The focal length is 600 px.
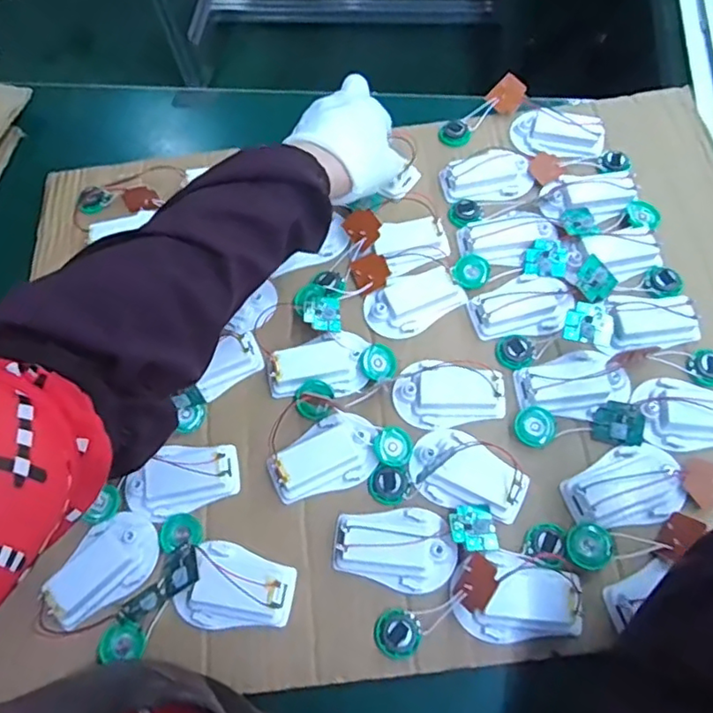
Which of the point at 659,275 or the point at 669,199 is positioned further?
the point at 669,199

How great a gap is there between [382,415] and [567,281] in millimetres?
181

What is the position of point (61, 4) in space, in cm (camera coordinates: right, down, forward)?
(-83.9, -99.9, 169.6)

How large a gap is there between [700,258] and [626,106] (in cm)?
15.8

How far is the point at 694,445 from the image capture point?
413mm

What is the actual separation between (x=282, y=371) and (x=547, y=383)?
19.2cm

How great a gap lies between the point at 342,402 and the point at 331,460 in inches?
1.78

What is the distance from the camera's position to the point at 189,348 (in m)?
0.32

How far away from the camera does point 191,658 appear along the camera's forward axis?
0.38 m

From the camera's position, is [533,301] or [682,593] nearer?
[682,593]

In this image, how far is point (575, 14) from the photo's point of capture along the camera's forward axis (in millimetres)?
1464

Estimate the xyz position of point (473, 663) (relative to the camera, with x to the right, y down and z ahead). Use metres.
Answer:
(0.072, 0.190, 0.369)

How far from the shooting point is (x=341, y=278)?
48.5cm

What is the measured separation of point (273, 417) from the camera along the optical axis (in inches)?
17.53

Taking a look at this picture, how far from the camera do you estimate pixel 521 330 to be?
1.506 feet

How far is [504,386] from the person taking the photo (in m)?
0.44

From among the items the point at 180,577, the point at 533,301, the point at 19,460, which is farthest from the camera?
the point at 533,301

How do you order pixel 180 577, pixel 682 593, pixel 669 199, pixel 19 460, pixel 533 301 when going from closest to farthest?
pixel 19 460 → pixel 682 593 → pixel 180 577 → pixel 533 301 → pixel 669 199

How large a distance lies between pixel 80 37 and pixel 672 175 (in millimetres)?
1676

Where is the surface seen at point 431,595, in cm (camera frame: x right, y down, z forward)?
(4.8, 15.3, 38.3)

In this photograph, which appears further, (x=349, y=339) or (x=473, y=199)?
(x=473, y=199)

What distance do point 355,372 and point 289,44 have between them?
156.7 cm

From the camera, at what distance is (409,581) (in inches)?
15.18
